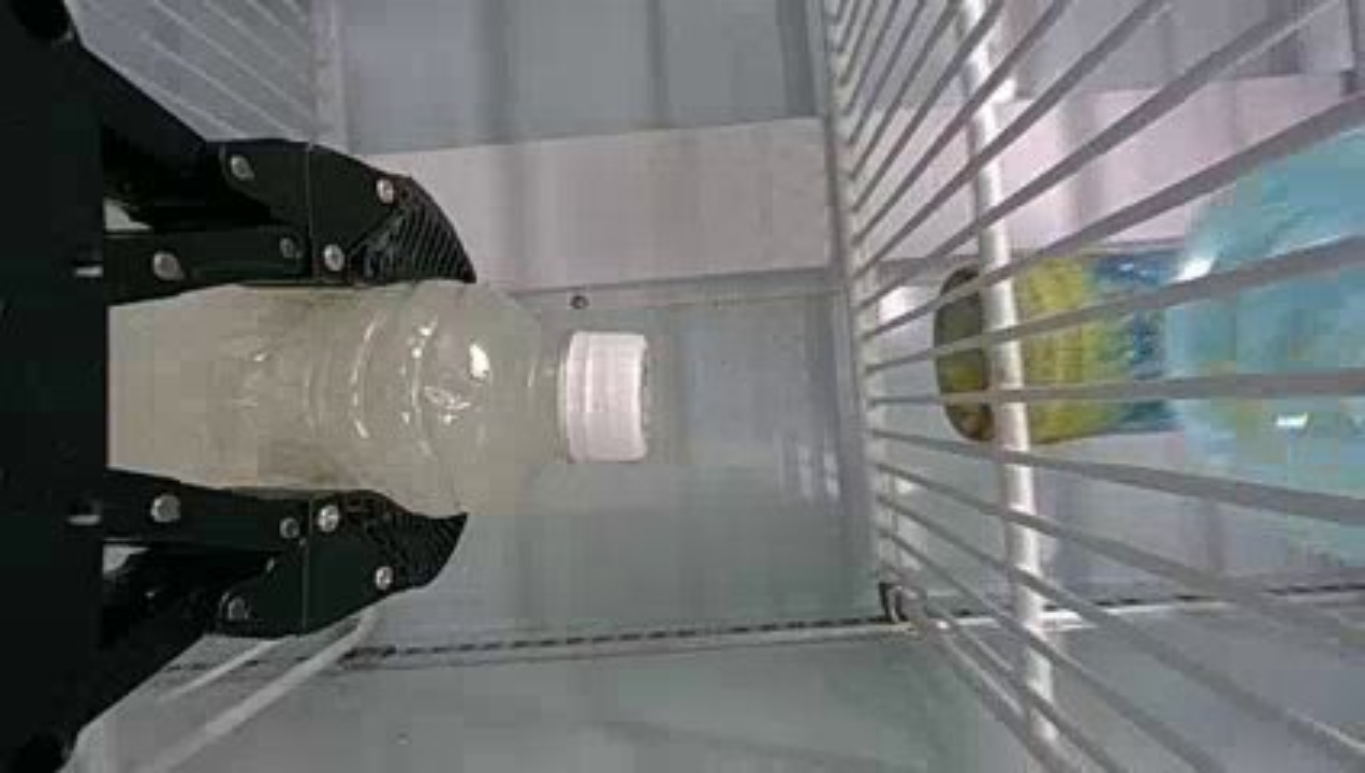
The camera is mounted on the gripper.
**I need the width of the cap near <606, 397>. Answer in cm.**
2cm.

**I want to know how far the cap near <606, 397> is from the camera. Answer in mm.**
152mm.

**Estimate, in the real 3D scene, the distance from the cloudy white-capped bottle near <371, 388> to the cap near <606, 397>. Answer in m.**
0.05m.

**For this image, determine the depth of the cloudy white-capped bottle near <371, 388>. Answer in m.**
0.14m.

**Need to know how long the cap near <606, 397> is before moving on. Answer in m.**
0.03m.

